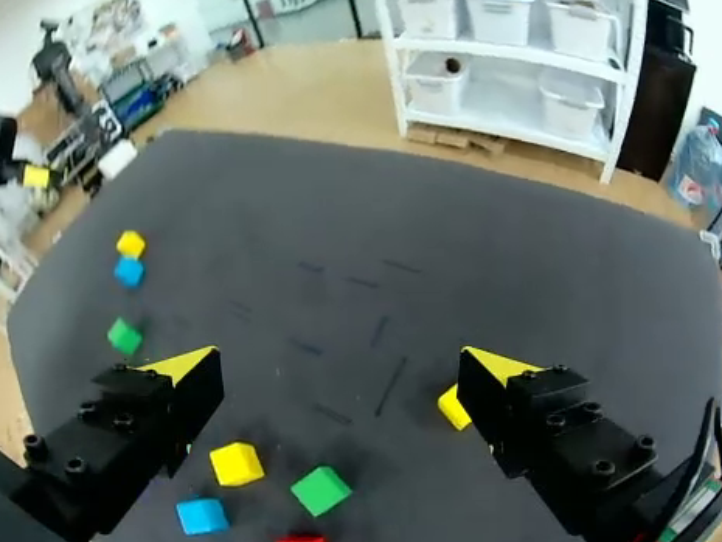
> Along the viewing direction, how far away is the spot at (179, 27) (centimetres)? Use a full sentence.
The range from the camera to the spot at (179, 27) is 299.5 centimetres.
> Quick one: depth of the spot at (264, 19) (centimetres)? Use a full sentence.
The camera sees the spot at (264, 19) at a depth of 298.9 centimetres.
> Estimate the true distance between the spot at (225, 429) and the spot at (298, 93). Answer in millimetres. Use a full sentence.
The segment joining the spot at (225, 429) and the spot at (298, 93) has a length of 2551 millimetres.
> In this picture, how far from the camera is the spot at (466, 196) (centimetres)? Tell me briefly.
The depth of the spot at (466, 196) is 37.6 centimetres.
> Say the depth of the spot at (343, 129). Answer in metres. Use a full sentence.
From where the picture was taken, the spot at (343, 129) is about 1.835 metres away.
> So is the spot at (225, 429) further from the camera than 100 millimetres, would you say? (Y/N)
Y
